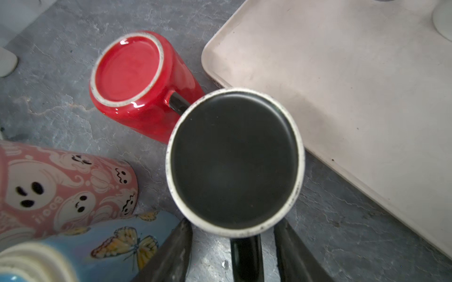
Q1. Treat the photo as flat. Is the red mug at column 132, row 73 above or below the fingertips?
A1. Above

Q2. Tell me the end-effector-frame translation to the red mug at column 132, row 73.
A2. 0.084m left, then 0.073m up, then 0.080m forward

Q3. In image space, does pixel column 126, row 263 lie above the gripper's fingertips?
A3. No

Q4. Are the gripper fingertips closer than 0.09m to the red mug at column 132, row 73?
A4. No

